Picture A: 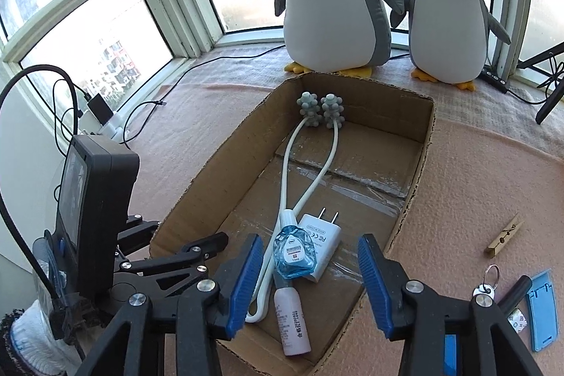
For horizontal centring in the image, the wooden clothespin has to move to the left.
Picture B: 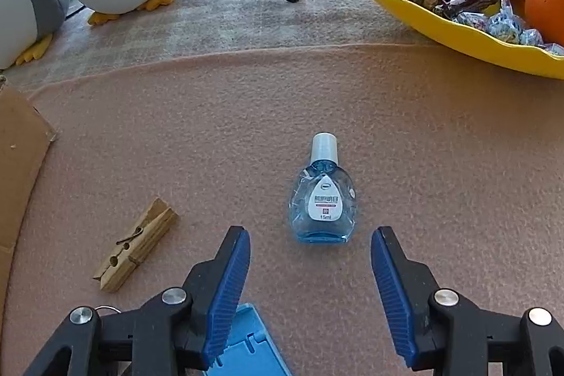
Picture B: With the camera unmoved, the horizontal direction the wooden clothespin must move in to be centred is right.
